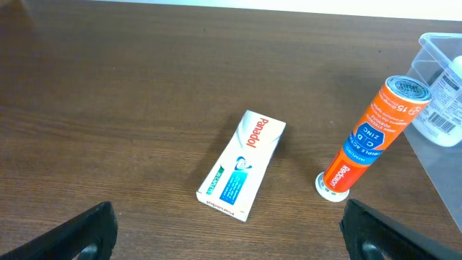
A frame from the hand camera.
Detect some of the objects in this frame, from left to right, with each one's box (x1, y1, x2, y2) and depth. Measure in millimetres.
1. white Panadol box: [196, 110, 286, 222], 217 mm
2. orange tube: [317, 76, 431, 196], 143 mm
3. clear plastic container: [405, 32, 462, 231], 259 mm
4. white plastic bottle: [412, 56, 462, 147], 253 mm

